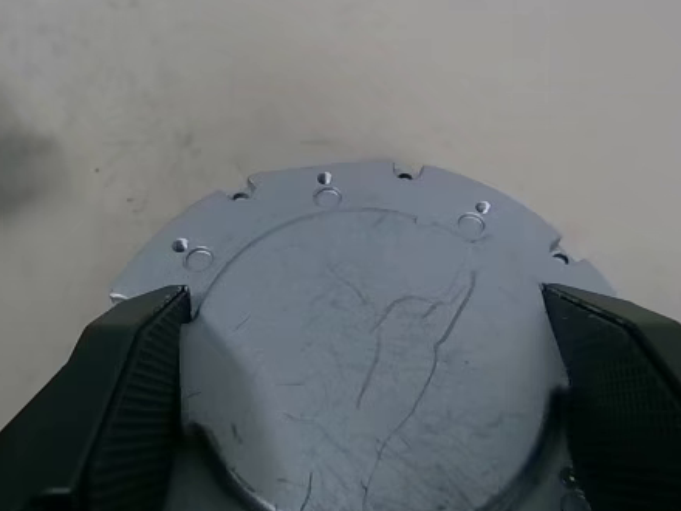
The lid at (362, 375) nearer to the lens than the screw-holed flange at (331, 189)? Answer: yes
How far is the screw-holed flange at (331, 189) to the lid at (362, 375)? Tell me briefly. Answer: Close to 3.7 cm.
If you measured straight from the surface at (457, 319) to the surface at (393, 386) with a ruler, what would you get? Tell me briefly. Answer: ~1.5 cm
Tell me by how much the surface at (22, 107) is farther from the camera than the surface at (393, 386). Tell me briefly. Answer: Something like 7.4 cm.
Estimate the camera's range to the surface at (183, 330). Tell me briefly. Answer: It's 9.4 cm away.
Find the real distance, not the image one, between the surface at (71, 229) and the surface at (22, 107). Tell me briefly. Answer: About 4.7 cm, straight-line.
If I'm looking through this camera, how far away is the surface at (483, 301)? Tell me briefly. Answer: Looks like 9.8 cm.
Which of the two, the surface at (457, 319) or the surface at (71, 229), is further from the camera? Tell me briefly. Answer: The surface at (71, 229), it's more distant.
